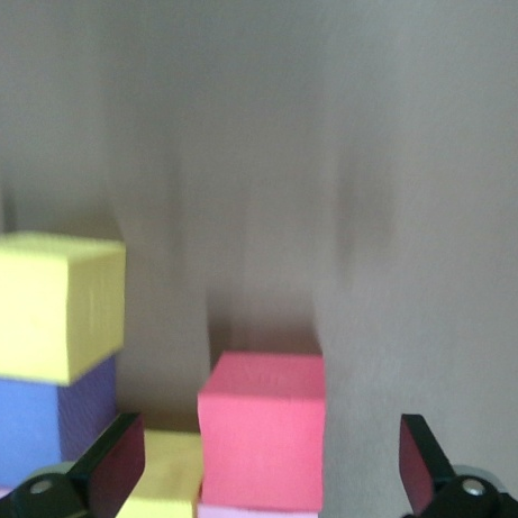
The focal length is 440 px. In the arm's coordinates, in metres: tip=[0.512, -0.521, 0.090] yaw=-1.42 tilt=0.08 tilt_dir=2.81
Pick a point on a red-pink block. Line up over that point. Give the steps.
Red-pink block: at (262, 401)
Spot straight below the gripper: (280, 395)
Gap right in the picture ≈ -0.007 m
Gap up in the picture ≈ 0.000 m
Picture right, in the arm's axes = (cos(yaw), sin(yaw)) = (cos(-1.42), sin(-1.42)) = (0.150, -0.989)
Picture up, in the arm's axes = (-sin(yaw), cos(yaw)) = (0.989, 0.150)
Move = gap right × picture right + gap up × picture up = -0.007 × (0.150, -0.989) + 0.000 × (0.989, 0.150) = (-0.001, 0.007) m
Goal = tip + move = (0.512, -0.521) + (-0.001, 0.007) = (0.511, -0.514) m
Distance to move = √((-0.001)² + 0.007²) = 0.007 m
Lined up already (within 0.02 m)? 0.007 < 0.02, so yes
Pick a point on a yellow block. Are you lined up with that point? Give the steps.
Yellow block: at (158, 510)
Spot straight below the gripper: (280, 395)
Gap right in the picture ≈ -0.062 m
Gap up in the picture ≈ -0.059 m
Picture right, in the arm's axes = (cos(yaw), sin(yaw)) = (cos(-1.42), sin(-1.42)) = (0.150, -0.989)
Picture up, in the arm's axes = (-sin(yaw), cos(yaw)) = (0.989, 0.150)
Move = gap right × picture right + gap up × picture up = -0.062 × (0.150, -0.989) + (-0.059) × (0.989, 0.150) = (-0.068, 0.052) m
Goal = tip + move = (0.512, -0.521) + (-0.068, 0.052) = (0.444, -0.469) m
Distance to move = √((-0.068)² + 0.052²) = 0.086 m
Lined up (within 0.02 m)? 0.086 ≥ 0.02, so no
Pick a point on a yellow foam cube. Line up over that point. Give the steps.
Yellow foam cube: at (34, 297)
Spot straight below the gripper: (280, 395)
Gap right in the picture ≈ -0.113 m
Gap up in the picture ≈ 0.048 m
Picture right, in the arm's axes = (cos(yaw), sin(yaw)) = (cos(-1.42), sin(-1.42)) = (0.150, -0.989)
Picture up, in the arm's axes = (-sin(yaw), cos(yaw)) = (0.989, 0.150)
Move = gap right × picture right + gap up × picture up = -0.113 × (0.150, -0.989) + 0.048 × (0.989, 0.150) = (0.031, 0.119) m
Goal = tip + move = (0.512, -0.521) + (0.031, 0.119) = (0.543, -0.402) m
Distance to move = √(0.031² + 0.119²) = 0.123 m
Lined up already (within 0.02 m)? 0.123 ≥ 0.02, so no
